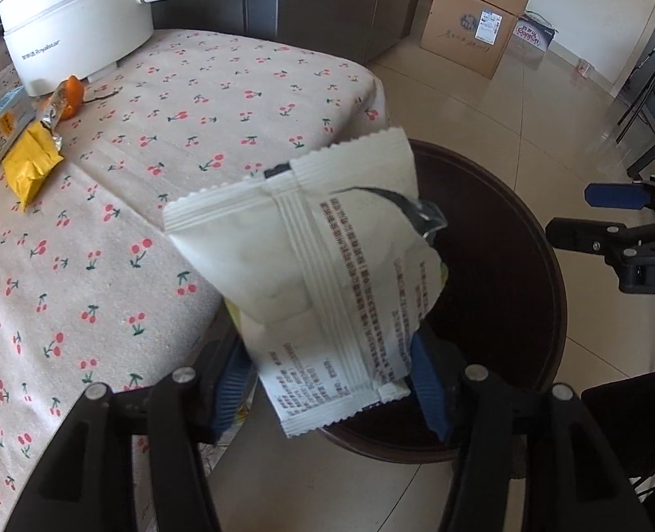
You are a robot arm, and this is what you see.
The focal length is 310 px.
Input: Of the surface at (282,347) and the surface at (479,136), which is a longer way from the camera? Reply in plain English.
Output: The surface at (479,136) is further away.
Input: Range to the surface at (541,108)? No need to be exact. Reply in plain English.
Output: Approximately 36 in.
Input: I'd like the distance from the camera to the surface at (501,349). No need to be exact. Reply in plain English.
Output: Depth: 10 in.
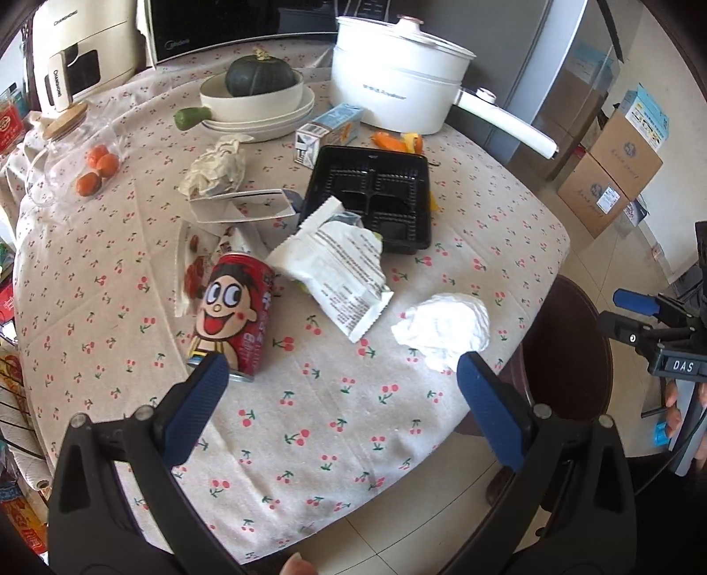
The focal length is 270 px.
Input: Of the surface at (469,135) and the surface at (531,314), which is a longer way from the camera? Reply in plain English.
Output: The surface at (469,135) is further away.
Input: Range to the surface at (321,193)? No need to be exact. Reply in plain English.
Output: Approximately 10 in.
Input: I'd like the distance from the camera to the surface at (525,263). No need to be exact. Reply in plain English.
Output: Depth: 11 in.
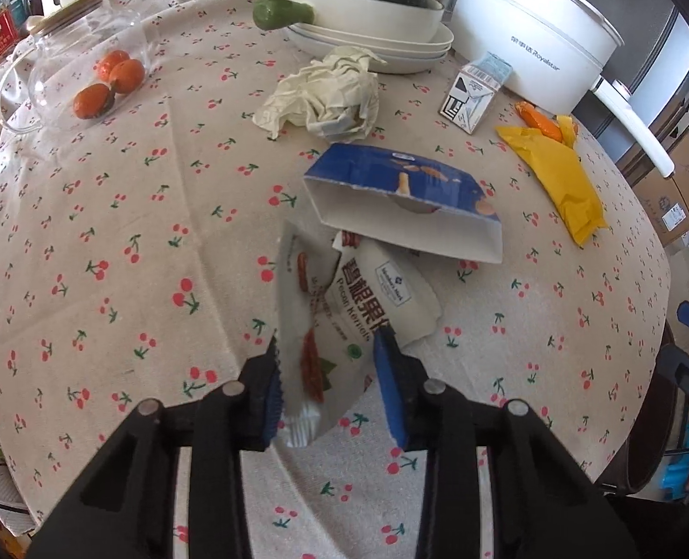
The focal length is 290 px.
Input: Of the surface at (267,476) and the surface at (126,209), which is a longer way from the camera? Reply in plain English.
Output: The surface at (126,209) is further away.
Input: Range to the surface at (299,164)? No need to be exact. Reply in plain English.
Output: Approximately 6 in.
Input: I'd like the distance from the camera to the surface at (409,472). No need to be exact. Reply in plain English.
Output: Depth: 4 in.
